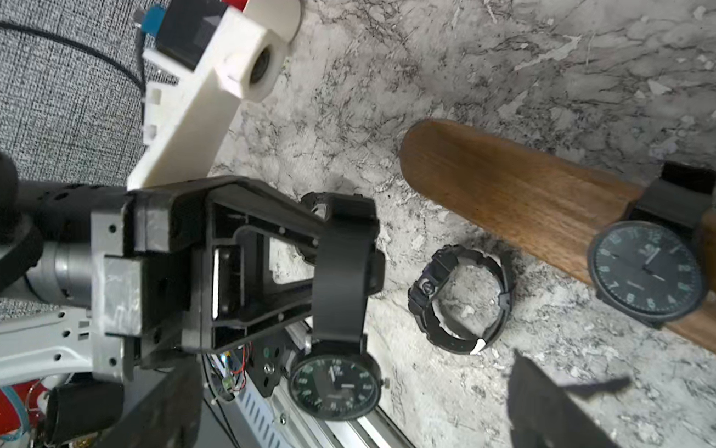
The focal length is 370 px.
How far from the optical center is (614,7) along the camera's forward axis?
0.247 m

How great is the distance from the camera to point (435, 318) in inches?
12.12

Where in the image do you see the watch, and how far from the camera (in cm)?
(334, 385), 17.8 cm

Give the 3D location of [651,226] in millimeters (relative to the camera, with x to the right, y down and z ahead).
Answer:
(122, 0, 155)

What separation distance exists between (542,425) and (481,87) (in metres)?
0.277

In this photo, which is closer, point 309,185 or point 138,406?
point 138,406

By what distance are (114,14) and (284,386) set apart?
22.35 inches

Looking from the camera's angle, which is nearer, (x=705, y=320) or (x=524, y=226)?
(x=705, y=320)

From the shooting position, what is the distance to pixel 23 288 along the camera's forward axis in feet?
0.555

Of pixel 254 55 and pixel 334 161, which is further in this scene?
pixel 334 161

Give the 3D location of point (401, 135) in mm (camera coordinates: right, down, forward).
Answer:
(43, -83, 360)

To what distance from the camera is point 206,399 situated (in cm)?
54.3

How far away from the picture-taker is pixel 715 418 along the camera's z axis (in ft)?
0.694

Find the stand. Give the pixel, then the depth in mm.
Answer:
(526, 206), 198 mm

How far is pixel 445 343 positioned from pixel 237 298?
0.177 metres

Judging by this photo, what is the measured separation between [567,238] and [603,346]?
0.333 feet

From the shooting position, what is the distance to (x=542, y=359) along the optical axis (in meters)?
0.268

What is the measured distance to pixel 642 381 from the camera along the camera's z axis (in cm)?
23.2

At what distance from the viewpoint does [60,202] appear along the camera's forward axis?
0.169 metres
